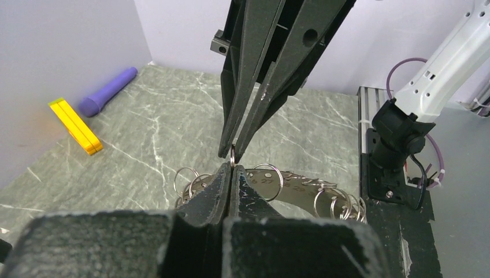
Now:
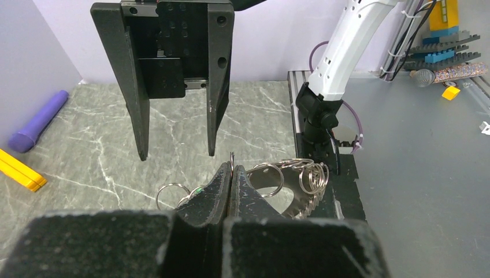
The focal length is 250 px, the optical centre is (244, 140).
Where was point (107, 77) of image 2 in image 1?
[175, 62]
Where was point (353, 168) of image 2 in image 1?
[428, 207]
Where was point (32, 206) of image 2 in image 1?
[85, 168]
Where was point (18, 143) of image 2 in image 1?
[86, 107]
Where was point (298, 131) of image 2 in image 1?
[364, 152]
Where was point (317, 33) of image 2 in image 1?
[403, 49]
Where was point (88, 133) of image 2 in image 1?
[148, 111]
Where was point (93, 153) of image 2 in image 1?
[149, 130]
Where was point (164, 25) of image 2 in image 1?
moved
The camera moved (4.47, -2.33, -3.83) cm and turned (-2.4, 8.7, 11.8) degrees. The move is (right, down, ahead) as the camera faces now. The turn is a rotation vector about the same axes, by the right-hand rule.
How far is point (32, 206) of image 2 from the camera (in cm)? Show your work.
Same point in image 1: (85, 168)
Lens distortion: small
Without the rotation = (85, 168) rotated by (2.4, -8.7, -11.8) degrees = (37, 200)
Shift in y = 200 − 206 = -6 px, too small to triangulate
Estimated depth ≈ 53.1 cm
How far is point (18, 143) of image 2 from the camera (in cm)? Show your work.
Same point in image 1: (86, 107)
Lens distortion: small
Without the rotation = (86, 107) rotated by (2.4, -8.7, -11.8) degrees = (21, 133)
Shift in y = 133 − 143 = -10 px
Pixels from centre = 133 − 140 = -7 px
Depth = (focal length × move down − pixels from centre × move ahead) / shift = (250 × (-2.33) − (-7) × (-3.83)) / (-10) = (-582.5 − 26.81) / (-10) = -609.31 / (-10) = 60.9 cm
